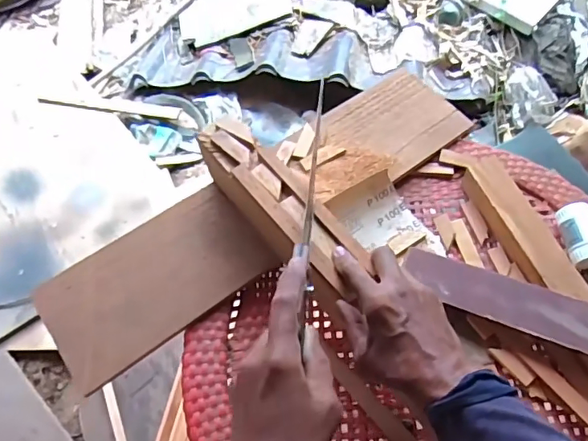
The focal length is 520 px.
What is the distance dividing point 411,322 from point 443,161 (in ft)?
1.133

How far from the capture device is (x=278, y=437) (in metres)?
0.359

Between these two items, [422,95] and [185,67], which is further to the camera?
[185,67]

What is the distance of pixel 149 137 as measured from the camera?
5.119 feet

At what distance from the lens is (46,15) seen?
2078mm

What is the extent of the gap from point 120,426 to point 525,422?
3.580 feet

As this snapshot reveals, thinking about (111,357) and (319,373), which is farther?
(111,357)

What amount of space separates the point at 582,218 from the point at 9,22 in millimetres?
2235

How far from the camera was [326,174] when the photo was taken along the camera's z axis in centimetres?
70.1

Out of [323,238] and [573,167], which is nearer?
[323,238]

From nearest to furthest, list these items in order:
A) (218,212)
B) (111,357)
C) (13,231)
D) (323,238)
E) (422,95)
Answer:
(323,238) → (111,357) → (218,212) → (422,95) → (13,231)

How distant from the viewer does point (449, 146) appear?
750mm

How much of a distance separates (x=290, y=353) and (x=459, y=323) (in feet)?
1.016

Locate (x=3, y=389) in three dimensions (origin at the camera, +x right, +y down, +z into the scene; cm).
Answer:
(-65.0, 37.9, 121.6)

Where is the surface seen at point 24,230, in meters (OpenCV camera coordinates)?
(-0.700, 0.025, 1.405)

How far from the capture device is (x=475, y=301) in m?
0.595

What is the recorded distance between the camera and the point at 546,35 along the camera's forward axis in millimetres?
1479

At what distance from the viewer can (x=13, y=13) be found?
2148mm

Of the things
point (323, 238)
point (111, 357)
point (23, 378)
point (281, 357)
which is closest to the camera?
point (281, 357)

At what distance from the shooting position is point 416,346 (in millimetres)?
434

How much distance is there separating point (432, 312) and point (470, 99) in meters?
1.137

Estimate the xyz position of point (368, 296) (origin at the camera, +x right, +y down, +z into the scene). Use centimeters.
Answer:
(6.7, 6.7, 45.7)

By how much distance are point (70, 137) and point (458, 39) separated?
1191 mm
